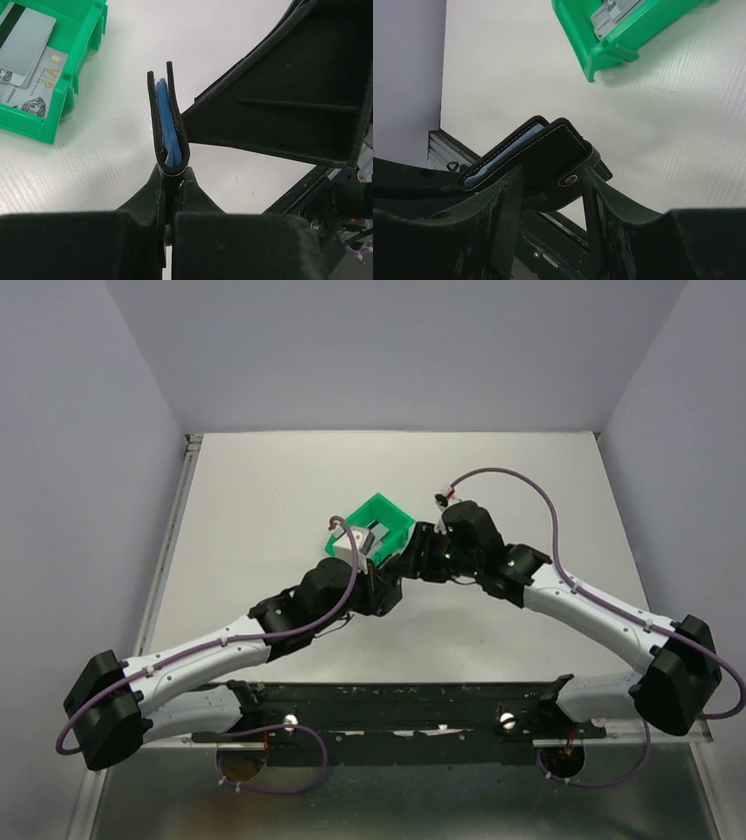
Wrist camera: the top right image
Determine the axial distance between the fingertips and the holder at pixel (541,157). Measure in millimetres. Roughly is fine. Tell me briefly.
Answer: Around 6 mm to go.
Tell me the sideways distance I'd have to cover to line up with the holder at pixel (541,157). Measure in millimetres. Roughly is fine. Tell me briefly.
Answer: That's 6 mm left.
